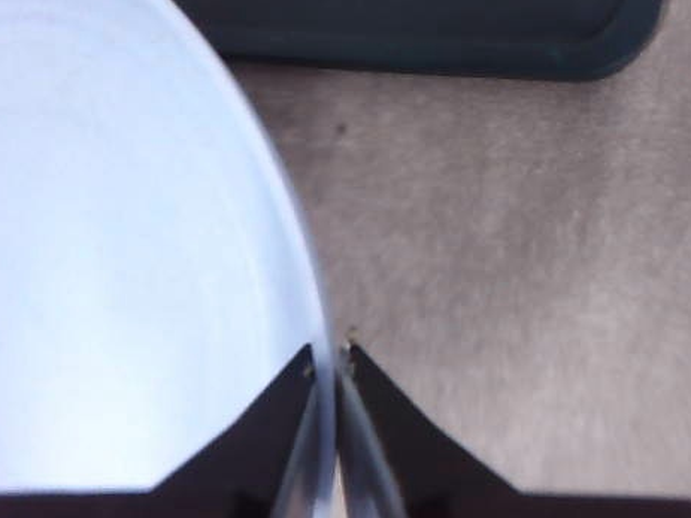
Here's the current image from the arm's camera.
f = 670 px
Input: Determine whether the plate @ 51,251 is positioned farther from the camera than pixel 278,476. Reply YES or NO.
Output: YES
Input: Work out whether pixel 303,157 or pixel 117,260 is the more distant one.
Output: Pixel 303,157 is further.
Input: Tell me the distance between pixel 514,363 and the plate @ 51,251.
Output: Just about 0.158 metres.
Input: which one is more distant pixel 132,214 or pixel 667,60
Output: Pixel 667,60 is the more distant one.
